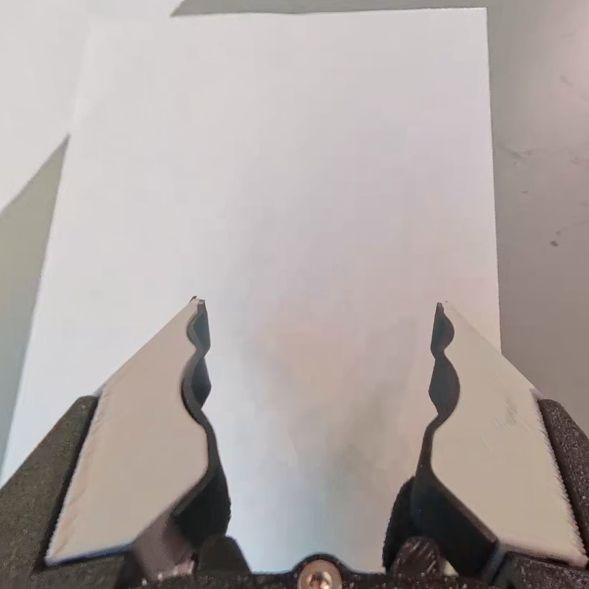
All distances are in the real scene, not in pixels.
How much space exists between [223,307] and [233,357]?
0.025m

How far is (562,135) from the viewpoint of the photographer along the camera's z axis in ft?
0.606

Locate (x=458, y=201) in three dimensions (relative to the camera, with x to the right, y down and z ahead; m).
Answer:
(0.079, -0.043, 0.182)

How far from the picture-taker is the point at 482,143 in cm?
19.0

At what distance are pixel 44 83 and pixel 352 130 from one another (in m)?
0.173

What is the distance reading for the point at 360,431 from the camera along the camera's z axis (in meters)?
0.155

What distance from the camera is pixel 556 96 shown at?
192 mm

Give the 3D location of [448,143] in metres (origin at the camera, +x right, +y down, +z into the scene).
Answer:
(0.077, -0.072, 0.193)

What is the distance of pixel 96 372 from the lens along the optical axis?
18.1cm

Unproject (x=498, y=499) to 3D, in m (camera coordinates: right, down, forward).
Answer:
(0.036, 0.036, 0.060)

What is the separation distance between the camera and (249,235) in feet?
0.632

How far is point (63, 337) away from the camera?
189mm

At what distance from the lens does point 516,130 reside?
18.9 centimetres

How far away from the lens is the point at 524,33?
20.5cm
